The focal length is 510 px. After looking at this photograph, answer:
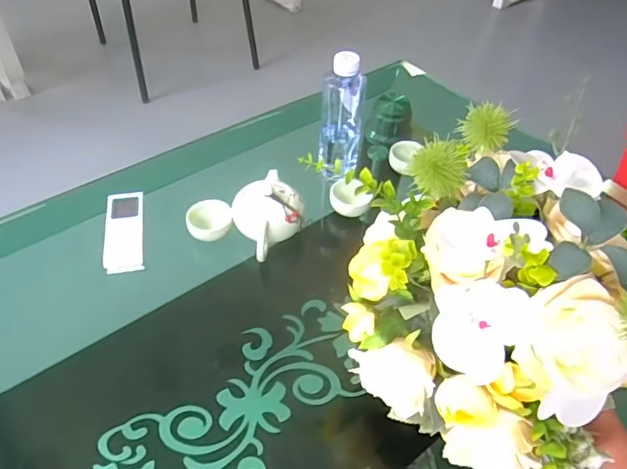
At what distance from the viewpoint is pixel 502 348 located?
355 mm

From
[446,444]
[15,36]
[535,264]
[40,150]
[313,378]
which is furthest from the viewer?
[40,150]

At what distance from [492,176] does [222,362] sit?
64.3cm

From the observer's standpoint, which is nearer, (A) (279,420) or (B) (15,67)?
(A) (279,420)

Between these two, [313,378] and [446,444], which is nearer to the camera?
[446,444]

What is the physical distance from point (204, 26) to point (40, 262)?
60.74 inches

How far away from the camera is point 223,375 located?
912 millimetres

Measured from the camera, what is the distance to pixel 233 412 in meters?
0.67

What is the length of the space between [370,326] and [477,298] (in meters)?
0.09

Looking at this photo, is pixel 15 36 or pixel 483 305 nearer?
pixel 483 305

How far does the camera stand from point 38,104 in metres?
1.76

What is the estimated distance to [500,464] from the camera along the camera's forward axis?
38.2cm

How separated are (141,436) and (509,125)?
1.841 ft

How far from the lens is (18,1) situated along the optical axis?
5.190ft

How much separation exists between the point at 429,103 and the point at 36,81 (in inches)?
56.94

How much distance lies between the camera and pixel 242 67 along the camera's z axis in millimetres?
2035

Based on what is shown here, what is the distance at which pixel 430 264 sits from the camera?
1.323 ft

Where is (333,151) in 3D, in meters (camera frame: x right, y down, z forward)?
(0.029, -0.120, 0.729)

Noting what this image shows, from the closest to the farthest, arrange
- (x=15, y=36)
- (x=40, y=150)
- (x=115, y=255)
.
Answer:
(x=115, y=255) < (x=15, y=36) < (x=40, y=150)

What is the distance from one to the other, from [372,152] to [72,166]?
1.32m

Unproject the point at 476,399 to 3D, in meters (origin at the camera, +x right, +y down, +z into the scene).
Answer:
(0.117, 0.119, 0.363)

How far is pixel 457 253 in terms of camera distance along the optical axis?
0.39m

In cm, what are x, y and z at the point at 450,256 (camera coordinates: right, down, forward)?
(10.8, 1.7, 39.6)
